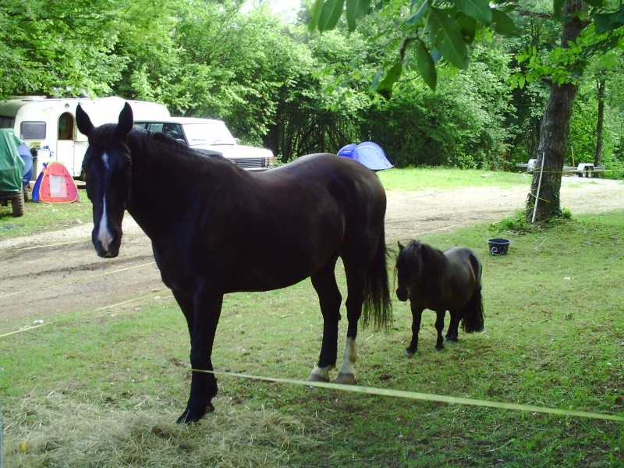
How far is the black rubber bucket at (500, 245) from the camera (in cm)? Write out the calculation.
Opposite edges: (487, 242), (510, 242)
Real span ≈ 35.9 cm
Span in the image = 510 - 487 = 23 px
Focal length ≈ 620 px
Depth = focal length × real span / span in the image = 620 × 35.9 / 23 = 967.7 cm
